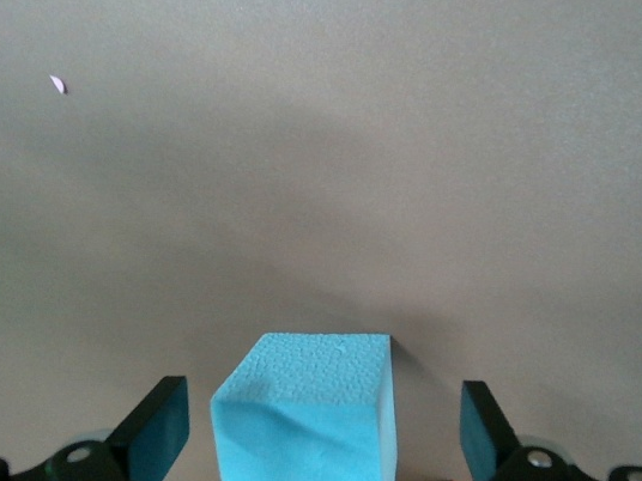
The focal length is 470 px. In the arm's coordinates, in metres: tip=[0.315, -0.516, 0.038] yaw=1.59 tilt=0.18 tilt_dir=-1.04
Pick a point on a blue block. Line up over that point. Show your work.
Blue block: pixel (304, 426)
Where the gripper would land: (325, 403)
Offset right in the picture ≈ -0.005 m
Offset up in the picture ≈ -0.001 m
Picture right, in the arm's axes = (cos(yaw), sin(yaw)) = (cos(1.59), sin(1.59)) = (-0.019, 1.000)
Picture up, in the arm's axes = (-sin(yaw), cos(yaw)) = (-1.000, -0.019)
Move = offset right × picture right + offset up × picture up = -0.005 × (-0.019, 1.000) + (-0.001) × (-1.000, -0.019) = (0.001, -0.005) m
Goal = tip + move = (0.315, -0.516) + (0.001, -0.005) = (0.316, -0.521) m
Distance to move = √(0.001² + (-0.005)²) = 0.005 m
Lined up to begin with (within 0.02 m)? 0.005 < 0.02, so yes
